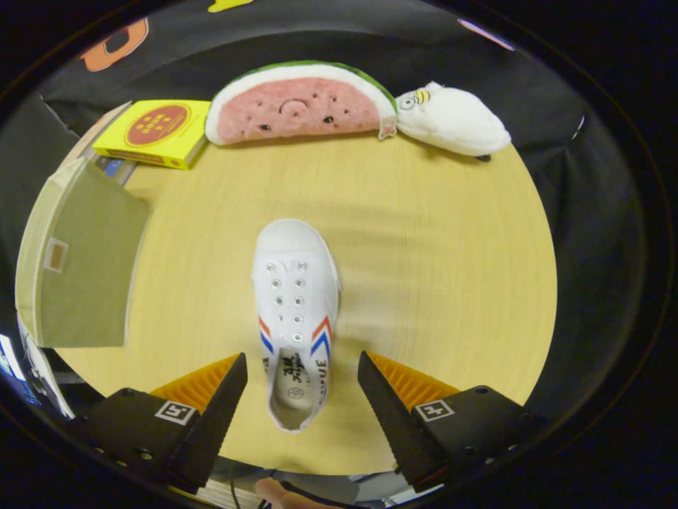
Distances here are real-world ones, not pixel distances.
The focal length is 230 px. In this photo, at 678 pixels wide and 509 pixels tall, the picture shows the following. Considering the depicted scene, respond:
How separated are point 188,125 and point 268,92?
18.7 cm

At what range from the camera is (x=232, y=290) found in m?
0.240

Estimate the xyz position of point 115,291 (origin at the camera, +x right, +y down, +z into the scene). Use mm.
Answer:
(-310, 58, 197)

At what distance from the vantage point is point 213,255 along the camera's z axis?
25.3 centimetres

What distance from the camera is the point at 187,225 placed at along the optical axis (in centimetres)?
26.6

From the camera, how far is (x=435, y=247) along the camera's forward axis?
10.50 inches

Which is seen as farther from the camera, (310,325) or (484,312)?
(484,312)

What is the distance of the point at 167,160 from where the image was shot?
0.880 feet

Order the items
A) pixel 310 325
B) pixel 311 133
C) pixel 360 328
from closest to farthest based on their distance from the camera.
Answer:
pixel 310 325
pixel 360 328
pixel 311 133

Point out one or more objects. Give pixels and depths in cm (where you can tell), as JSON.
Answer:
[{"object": "watermelon slice plush", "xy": [299, 104], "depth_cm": 23.9}, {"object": "yellow box", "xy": [154, 132], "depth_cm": 25.0}, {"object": "storage box", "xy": [78, 258]}, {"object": "white shoe", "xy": [296, 311], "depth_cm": 19.2}, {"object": "white plush", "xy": [453, 120], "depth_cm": 23.4}]

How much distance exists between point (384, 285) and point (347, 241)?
7.2 centimetres

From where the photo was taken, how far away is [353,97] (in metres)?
0.240

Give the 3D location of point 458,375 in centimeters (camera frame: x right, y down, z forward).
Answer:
(15.5, 16.6, 21.2)

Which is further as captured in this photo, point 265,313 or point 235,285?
point 235,285

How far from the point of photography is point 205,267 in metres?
0.247

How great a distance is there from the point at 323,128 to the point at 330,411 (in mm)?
419

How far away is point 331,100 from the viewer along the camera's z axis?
0.788 feet

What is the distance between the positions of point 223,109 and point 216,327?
1.121ft
